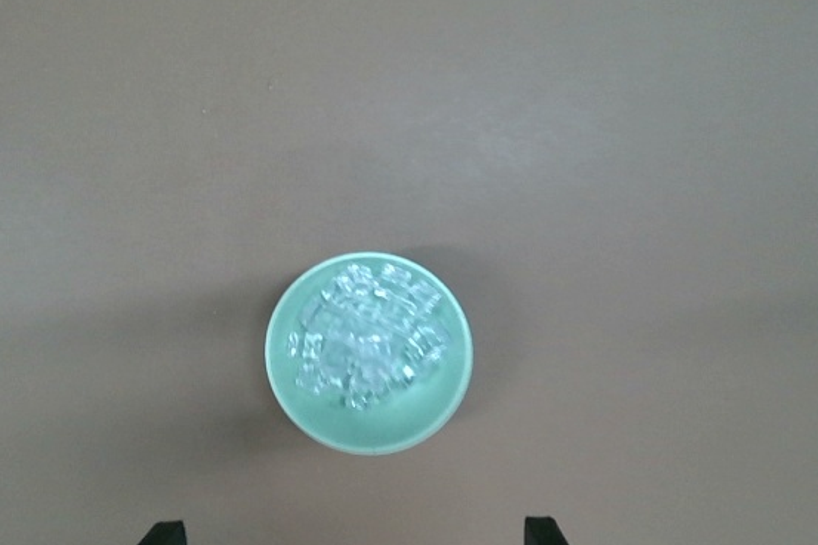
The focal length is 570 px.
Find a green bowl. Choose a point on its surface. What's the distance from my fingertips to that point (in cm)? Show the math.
Where the fingertips would meet: at (356, 529), depth ~ 16.4 cm
Green bowl: at (398, 422), depth ~ 40.3 cm
Ahead = object depth - fingertip depth = 40.3 - 16.4 = 23.9 cm
Right of the fingertips ~ 1.4 cm
Down from the fingertips ~ 1.2 cm
Straight-line distance = sqrt(ahead**2 + right**2 + down**2) = sqrt(23.9**2 + 1.4**2 + 1.2**2) = 24.0 cm
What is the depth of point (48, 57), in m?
0.39
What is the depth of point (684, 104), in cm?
39.3
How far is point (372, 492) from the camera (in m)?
0.45
